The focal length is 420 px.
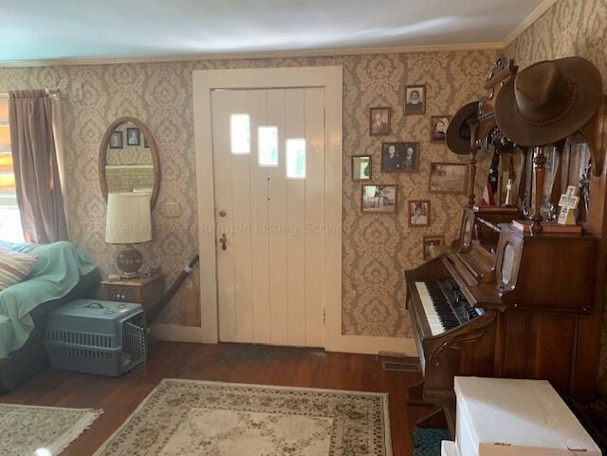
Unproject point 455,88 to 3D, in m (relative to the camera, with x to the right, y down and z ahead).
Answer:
(1.07, -0.98, 2.96)

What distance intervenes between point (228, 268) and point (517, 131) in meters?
2.35

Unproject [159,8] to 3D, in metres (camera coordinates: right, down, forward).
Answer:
(-0.76, -1.17, 2.23)

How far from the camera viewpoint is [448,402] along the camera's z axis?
5.57 ft

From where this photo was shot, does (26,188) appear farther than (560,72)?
Yes

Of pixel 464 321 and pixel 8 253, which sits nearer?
pixel 464 321

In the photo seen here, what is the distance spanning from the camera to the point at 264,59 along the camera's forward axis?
3.14m

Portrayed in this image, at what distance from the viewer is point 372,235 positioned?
3.17 m

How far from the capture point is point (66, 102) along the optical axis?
343 centimetres

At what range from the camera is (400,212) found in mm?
3117

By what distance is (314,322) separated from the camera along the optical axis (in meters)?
3.33

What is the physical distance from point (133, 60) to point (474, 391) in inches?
127

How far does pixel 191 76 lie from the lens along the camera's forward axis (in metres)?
3.24

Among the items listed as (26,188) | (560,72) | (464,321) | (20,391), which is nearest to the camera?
(560,72)

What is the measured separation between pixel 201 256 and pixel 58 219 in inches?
49.1

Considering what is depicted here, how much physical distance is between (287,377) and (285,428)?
0.58 metres

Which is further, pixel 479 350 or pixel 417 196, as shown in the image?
pixel 417 196

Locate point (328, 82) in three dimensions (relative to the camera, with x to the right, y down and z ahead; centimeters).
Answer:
(18, -106, 306)

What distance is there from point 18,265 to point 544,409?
10.6 feet

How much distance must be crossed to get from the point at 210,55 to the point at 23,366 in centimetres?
254

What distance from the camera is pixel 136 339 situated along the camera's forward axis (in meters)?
3.05

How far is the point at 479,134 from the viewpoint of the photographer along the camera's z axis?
2.53m

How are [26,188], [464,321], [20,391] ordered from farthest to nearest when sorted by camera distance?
[26,188] → [20,391] → [464,321]
